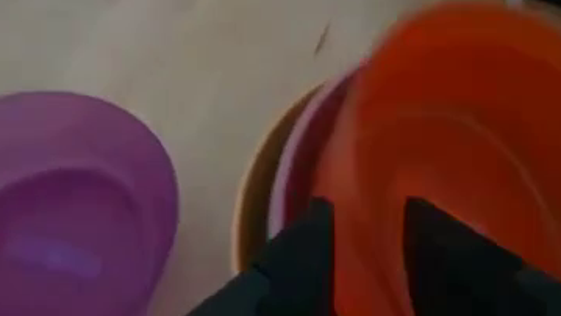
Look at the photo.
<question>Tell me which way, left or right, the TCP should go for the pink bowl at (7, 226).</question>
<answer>Confirmed: left.</answer>
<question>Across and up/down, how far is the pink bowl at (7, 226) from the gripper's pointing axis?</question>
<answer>Move the gripper 16.1 centimeters to the left and 6.7 centimeters down.</answer>
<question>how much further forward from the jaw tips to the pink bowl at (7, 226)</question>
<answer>The pink bowl at (7, 226) is 11.0 centimeters ahead.</answer>
